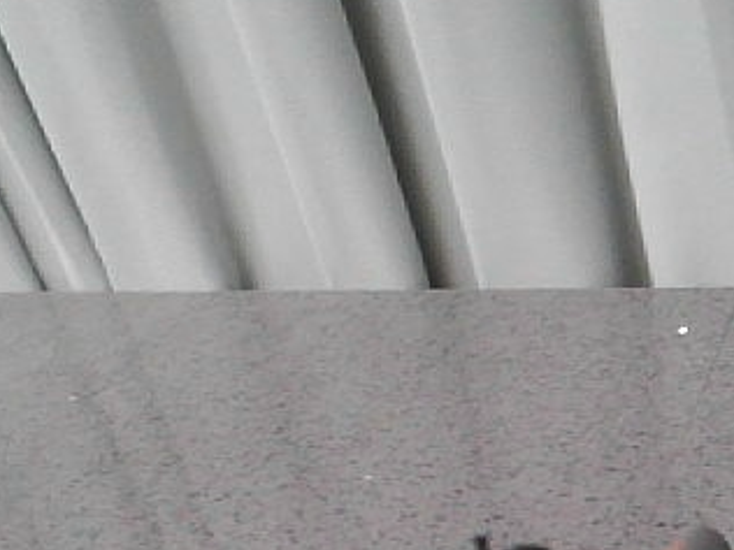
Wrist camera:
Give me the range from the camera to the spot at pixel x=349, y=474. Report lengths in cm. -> 58.3
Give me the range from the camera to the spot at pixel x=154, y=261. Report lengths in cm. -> 85.2
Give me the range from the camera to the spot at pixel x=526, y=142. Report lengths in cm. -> 67.9
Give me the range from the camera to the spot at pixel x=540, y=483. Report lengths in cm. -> 53.3
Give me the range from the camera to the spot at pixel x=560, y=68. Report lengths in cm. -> 66.2
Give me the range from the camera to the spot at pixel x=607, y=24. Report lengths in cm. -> 63.0
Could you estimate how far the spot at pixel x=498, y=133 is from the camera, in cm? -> 68.1
